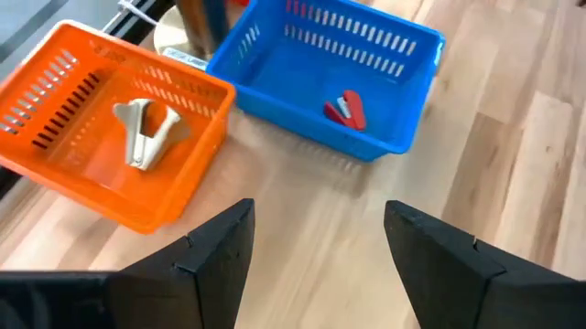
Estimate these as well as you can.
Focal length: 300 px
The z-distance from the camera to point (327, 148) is 10.2 in.
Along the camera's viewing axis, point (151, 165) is 9.5 in out.
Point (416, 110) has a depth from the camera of 8.3 in.
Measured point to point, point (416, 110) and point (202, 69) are 7.1 in apart.
